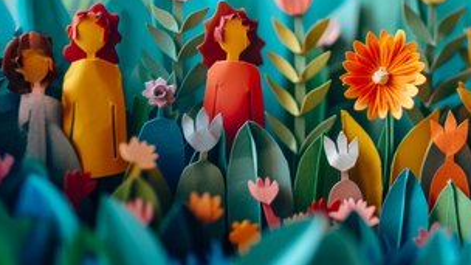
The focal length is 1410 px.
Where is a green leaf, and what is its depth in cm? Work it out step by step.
Pixel: (251, 168)
Edge pixels: (251, 121), (257, 220)
Apparent span = √((257 − 251)² + (220 − 121)²) = 99 px
Physical span ≈ 4.6 cm
Distance from the camera = focal length × physical span ÷ apparent span = 1410 × 4.6 ÷ 99 = 65.5 cm
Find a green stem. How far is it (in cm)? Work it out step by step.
Pixel: (301, 81)
Edge pixels: (299, 16), (301, 143)
Apparent span = √((301 − 299)² + (143 − 16)²) = 127 px
Physical span ≈ 6.3 cm
Distance from the camera = focal length × physical span ÷ apparent span = 1410 × 6.3 ÷ 127 = 69.9 cm
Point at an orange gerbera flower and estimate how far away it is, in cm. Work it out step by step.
Pixel: (383, 75)
Edge pixels: (374, 118), (397, 31)
Apparent span = √((397 − 374)² + (118 − 31)²) = 90 px
Physical span ≈ 4.3 cm
Distance from the camera = focal length × physical span ÷ apparent span = 1410 × 4.3 ÷ 90 = 67.4 cm
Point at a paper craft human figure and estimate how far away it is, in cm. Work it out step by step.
Pixel: (95, 92)
Edge pixels: (90, 8), (99, 177)
Apparent span = √((99 − 90)² + (177 − 8)²) = 169 px
Physical span ≈ 7.9 cm
Distance from the camera = focal length × physical span ÷ apparent span = 1410 × 7.9 ÷ 169 = 65.9 cm
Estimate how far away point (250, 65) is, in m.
0.68
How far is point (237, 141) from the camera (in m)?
0.65
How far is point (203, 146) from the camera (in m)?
0.65
